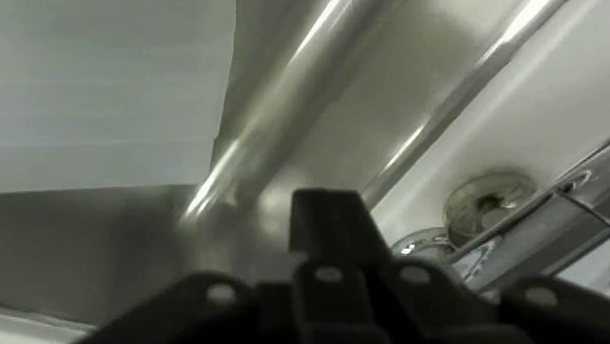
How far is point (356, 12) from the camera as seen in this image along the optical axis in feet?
1.514

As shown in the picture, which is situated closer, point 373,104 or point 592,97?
point 592,97

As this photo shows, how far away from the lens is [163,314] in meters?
0.113

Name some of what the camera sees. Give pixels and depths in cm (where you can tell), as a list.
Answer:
- translucent plastic container [45, 76]: 39.9 cm
- steel sink basin [95, 246]: 52.5 cm
- chrome stub fitting [424, 243]

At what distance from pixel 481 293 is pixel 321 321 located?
0.473ft

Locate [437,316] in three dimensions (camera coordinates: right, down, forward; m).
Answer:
(0.019, 0.022, 0.120)

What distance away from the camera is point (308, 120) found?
0.502 m

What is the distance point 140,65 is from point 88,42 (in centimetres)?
3.1

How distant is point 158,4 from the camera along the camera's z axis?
0.406 metres

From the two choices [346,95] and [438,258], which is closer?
[438,258]

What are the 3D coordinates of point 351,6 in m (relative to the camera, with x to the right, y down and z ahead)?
(0.026, -0.098, 0.461)

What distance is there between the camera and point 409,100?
44.7 cm

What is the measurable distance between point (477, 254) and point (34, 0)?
257 mm

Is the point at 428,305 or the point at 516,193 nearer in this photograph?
the point at 428,305

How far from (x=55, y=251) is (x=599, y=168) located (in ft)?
1.181

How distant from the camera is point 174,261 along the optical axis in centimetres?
53.2

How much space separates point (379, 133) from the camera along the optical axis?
0.467m

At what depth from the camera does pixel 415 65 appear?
0.453 metres
